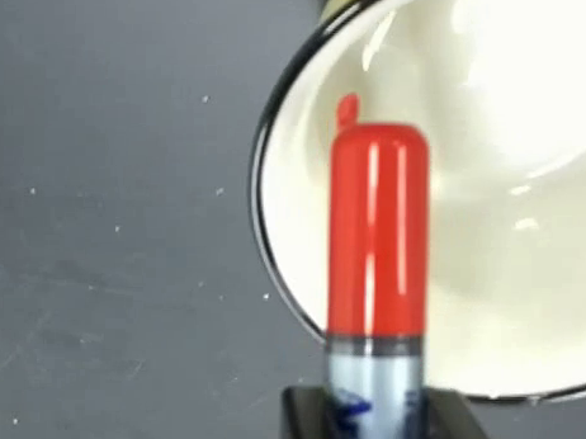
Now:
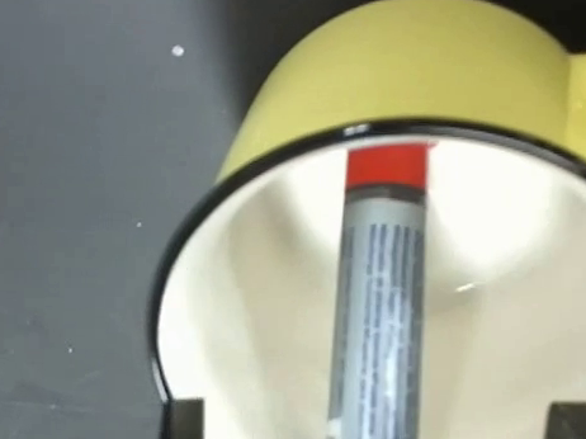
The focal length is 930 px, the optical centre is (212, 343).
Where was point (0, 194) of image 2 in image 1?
[68, 60]
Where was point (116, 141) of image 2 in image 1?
[192, 10]
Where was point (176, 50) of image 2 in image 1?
out of view
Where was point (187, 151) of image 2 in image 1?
[262, 26]
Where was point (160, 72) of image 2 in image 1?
out of view
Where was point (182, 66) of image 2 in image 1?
out of view
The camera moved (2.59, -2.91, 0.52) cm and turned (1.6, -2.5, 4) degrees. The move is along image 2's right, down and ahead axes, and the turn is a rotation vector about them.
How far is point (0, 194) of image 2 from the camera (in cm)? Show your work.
In image 1: (68, 60)
Lens distortion: small
Corrected for the turn = (68, 60) rotated by (-1.6, 2.5, -4) degrees = (92, 99)
Disparity in y = 99 - 194 = -95 px
Pixels from centre = 99 - 343 = -244 px
Depth = (focal length · move down - pixels from centre · move ahead) / disparity = (930 · (-2.91) - (-244) · 0.52) / (-95) = (-2706.3 - (-126.88)) / (-95) = -2579.42 / (-95) = 27.2 cm
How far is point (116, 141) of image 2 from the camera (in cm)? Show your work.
In image 1: (192, 10)
Lens distortion: small
Corrected for the turn = (192, 10) rotated by (-1.6, 2.5, -4) degrees = (211, 40)
Disparity in y = 40 - 141 = -101 px
Pixels from centre = 40 - 343 = -303 px
Depth = (focal length · move down - pixels from centre · move ahead) / disparity = (930 · (-2.91) - (-303) · 0.52) / (-101) = (-2706.3 - (-157.56)) / (-101) = -2548.74 / (-101) = 25.2 cm
